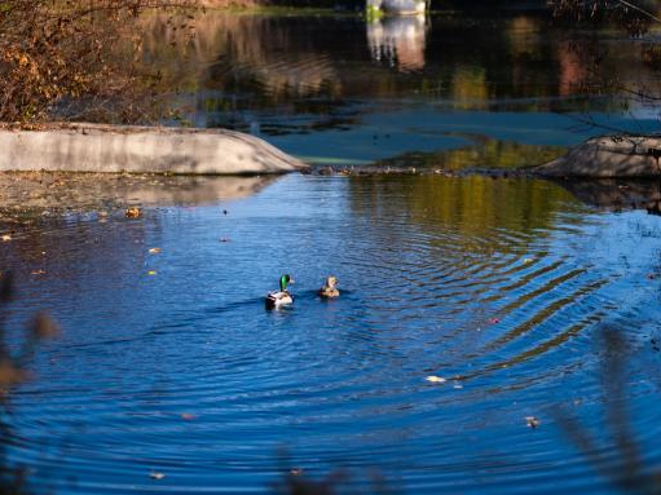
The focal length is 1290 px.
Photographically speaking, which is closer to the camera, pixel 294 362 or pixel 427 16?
pixel 294 362

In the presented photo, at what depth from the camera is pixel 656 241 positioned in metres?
11.9

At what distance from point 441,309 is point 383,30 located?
47782 mm

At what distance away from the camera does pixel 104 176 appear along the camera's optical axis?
16.0m

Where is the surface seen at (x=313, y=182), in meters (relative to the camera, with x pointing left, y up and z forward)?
(0.20, 0.77, 15.51)

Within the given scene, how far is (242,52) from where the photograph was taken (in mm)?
39962

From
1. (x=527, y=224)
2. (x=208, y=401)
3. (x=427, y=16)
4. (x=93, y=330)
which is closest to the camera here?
(x=208, y=401)

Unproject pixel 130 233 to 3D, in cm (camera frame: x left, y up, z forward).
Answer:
(189, 13, 1230)

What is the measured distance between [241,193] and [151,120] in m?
5.07

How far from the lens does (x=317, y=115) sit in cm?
2281

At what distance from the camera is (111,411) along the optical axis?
23.6 ft

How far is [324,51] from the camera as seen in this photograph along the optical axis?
41106mm

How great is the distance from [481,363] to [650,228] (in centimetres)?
510

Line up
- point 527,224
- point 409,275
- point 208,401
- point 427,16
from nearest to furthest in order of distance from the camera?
point 208,401 < point 409,275 < point 527,224 < point 427,16

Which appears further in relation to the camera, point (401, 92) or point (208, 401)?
point (401, 92)

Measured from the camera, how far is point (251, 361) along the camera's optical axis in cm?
806

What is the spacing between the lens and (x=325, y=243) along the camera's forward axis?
11677mm

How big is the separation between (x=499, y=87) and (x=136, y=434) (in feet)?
71.9

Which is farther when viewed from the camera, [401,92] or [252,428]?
[401,92]

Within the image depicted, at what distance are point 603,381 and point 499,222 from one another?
532 cm

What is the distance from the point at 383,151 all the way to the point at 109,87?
13.6ft

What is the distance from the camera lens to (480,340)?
8583 mm

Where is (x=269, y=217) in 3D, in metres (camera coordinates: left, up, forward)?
(0.61, 0.30, 13.06)
